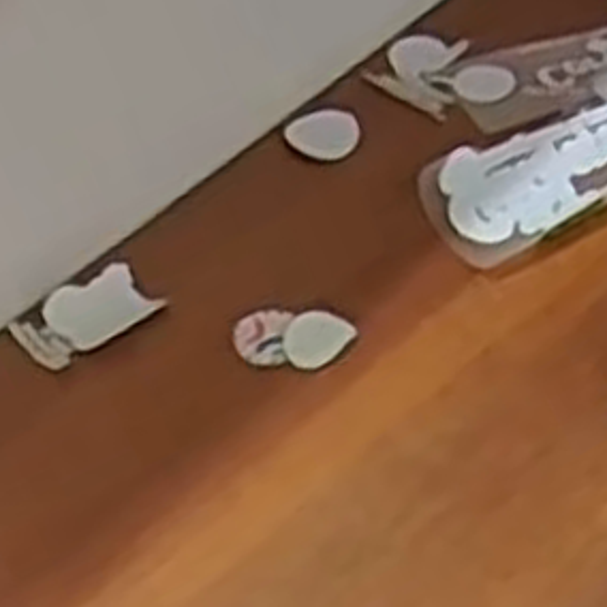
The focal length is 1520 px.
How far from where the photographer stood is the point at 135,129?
1.272m

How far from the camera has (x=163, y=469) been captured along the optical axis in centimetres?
106.8

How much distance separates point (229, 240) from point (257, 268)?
4.3cm

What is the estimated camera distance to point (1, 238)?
1207mm

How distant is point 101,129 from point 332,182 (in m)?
0.188

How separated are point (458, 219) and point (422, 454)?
252 mm

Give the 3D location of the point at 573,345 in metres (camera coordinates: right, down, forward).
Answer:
(0.199, 0.030, 1.113)

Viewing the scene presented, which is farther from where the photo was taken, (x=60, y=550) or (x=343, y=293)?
(x=343, y=293)

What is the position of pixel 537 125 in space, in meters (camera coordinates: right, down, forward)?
(0.198, -0.151, 1.292)

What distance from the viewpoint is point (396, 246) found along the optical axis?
3.916ft

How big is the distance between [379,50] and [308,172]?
0.191 m

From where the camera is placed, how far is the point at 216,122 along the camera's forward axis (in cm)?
130.3

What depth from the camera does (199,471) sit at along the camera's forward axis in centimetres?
106.0

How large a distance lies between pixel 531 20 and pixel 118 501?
627mm

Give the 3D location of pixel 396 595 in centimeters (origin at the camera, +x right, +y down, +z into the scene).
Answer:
(5.9, 18.6, 95.9)

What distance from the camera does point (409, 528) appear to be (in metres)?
0.995

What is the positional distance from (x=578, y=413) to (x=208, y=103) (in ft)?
1.416

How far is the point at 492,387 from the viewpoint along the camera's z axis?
1079 mm

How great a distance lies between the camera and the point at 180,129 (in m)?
1.290
